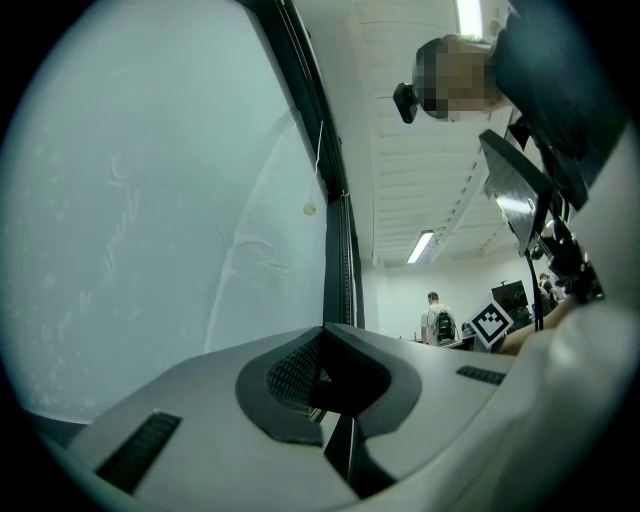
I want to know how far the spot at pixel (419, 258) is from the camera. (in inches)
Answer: 119.3 inches
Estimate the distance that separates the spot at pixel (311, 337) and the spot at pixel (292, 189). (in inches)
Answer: 12.7 inches
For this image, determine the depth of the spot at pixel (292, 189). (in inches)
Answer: 13.0 inches
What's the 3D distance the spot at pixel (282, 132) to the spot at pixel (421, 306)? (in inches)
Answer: 143.5 inches
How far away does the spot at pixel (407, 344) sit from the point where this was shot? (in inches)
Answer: 2.9 inches
